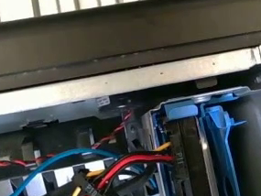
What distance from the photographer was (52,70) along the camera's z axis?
18.1 cm

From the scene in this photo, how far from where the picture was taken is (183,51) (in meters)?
0.185

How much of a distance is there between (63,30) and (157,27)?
4.8 cm

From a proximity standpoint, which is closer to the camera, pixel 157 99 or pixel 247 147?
pixel 157 99

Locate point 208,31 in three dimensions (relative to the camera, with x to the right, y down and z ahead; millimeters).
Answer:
(41, -35, 185)

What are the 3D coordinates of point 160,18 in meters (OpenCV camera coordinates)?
(0.016, -0.041, 0.186)

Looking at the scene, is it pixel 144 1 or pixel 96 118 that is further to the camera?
pixel 96 118

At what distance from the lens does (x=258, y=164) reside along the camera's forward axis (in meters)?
0.229

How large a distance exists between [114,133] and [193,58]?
87 millimetres

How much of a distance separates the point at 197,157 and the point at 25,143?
11.2 cm

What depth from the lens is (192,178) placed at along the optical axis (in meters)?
0.196

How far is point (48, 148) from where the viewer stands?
0.799 feet

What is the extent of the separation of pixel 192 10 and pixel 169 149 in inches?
2.94

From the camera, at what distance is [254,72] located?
7.66 inches

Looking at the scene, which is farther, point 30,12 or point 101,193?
point 30,12

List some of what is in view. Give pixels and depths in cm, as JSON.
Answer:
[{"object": "disk", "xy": [188, 156], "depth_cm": 19.8}]

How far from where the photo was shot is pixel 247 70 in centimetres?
19.1

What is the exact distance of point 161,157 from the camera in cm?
18.4
